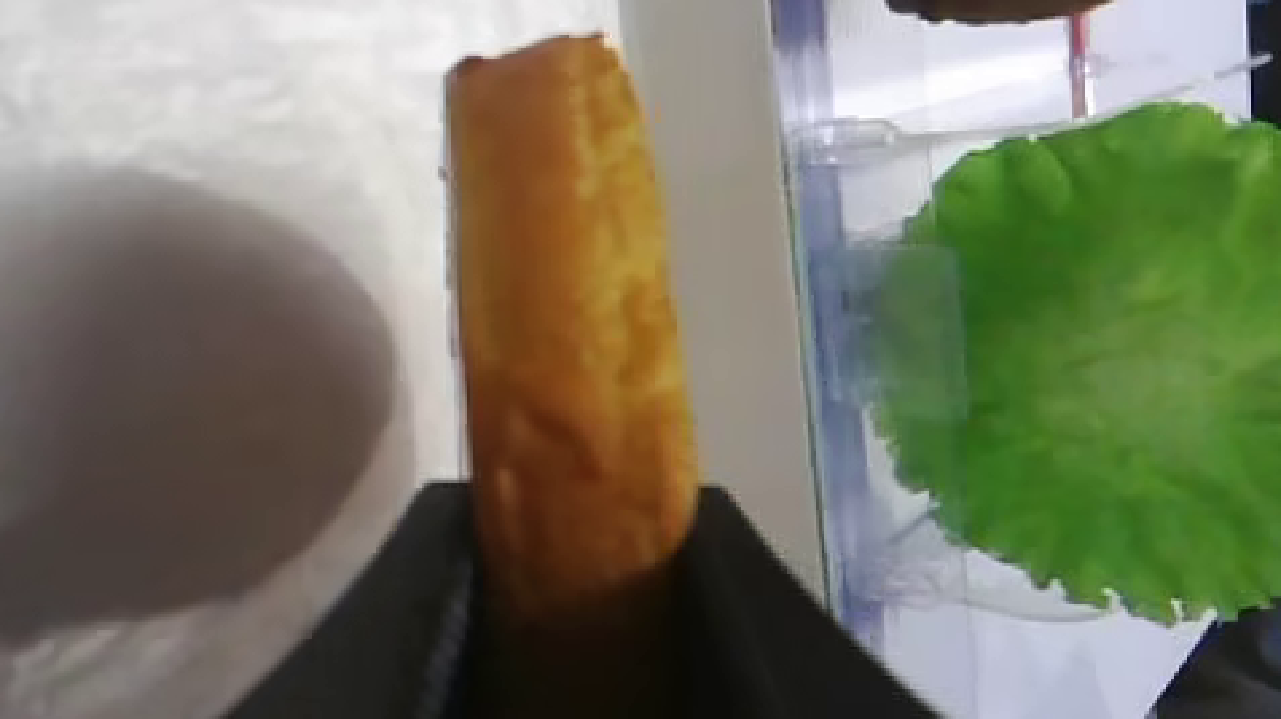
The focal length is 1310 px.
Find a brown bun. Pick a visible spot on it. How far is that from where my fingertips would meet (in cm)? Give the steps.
Where the fingertips would meet: pixel (583, 579), depth ≈ 12.1 cm
Brown bun: pixel (573, 358), depth ≈ 10.3 cm
Forward = object depth − fingertip depth = 10.3 − 12.1 = -1.8 cm
Right of the fingertips ≈ -0.1 cm
Down from the fingertips ≈ -2.2 cm
Straight-line distance = √(forward² + right² + down²) = √((-1.8)² + (-0.1)² + (-2.2)²) = 2.8 cm
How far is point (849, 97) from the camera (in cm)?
30.6
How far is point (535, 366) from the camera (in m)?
0.103
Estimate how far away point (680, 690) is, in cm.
10.2
